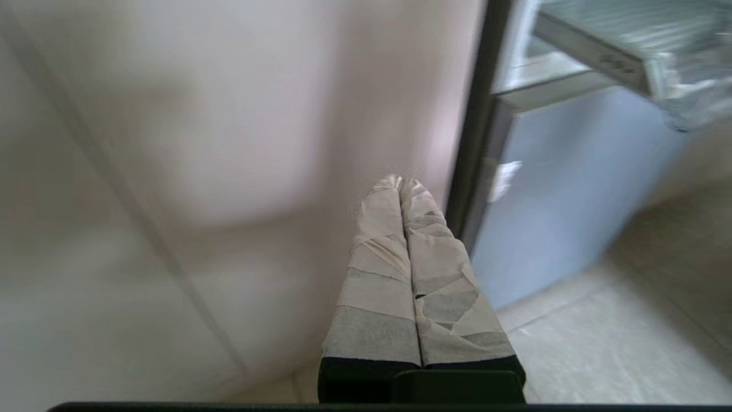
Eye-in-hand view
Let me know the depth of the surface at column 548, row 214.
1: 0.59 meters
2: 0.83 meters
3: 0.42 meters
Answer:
2
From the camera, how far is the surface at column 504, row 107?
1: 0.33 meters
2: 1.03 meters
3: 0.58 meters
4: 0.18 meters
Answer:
3
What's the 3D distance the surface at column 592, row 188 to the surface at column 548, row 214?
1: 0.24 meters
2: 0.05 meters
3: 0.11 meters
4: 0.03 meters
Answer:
3
